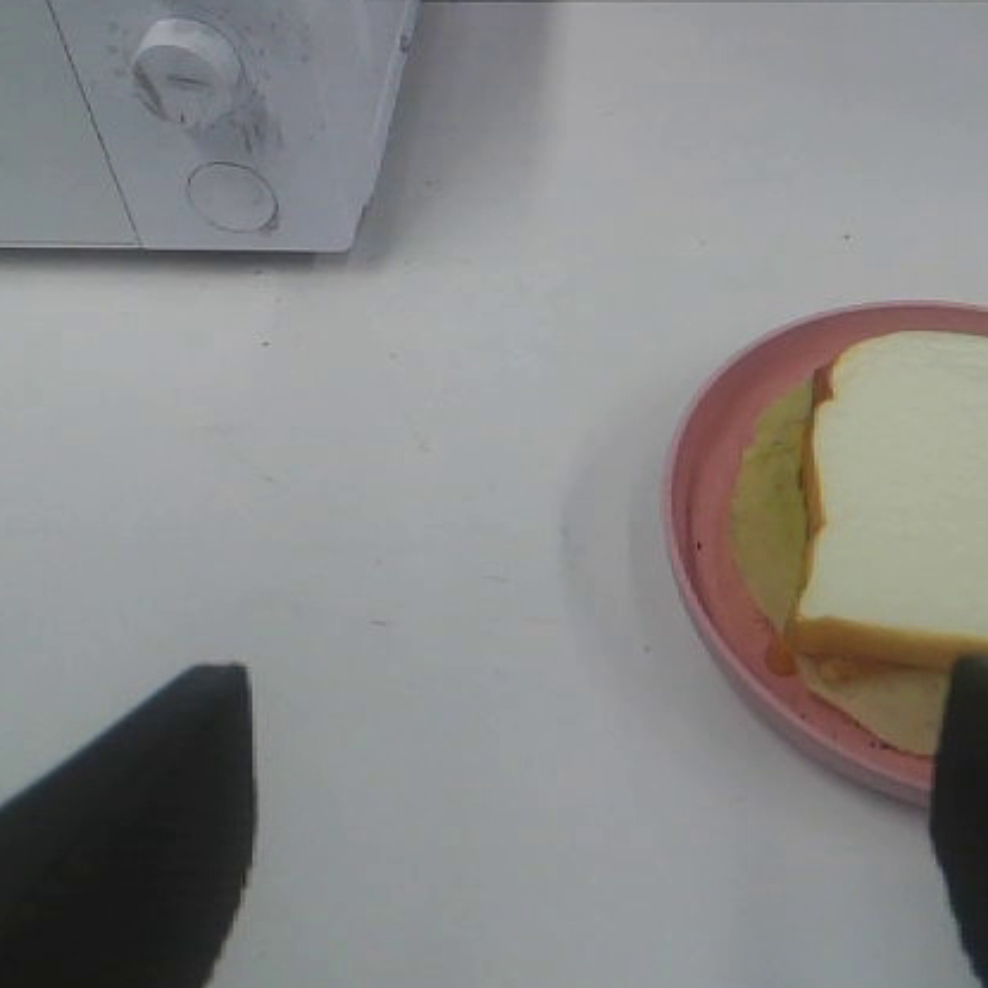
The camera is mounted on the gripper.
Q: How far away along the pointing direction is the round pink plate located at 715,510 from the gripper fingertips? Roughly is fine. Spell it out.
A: Twenty-nine centimetres
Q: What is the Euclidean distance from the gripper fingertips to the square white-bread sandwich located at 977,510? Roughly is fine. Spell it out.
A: Twenty-nine centimetres
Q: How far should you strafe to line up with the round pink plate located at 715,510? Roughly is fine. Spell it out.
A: Right by five centimetres
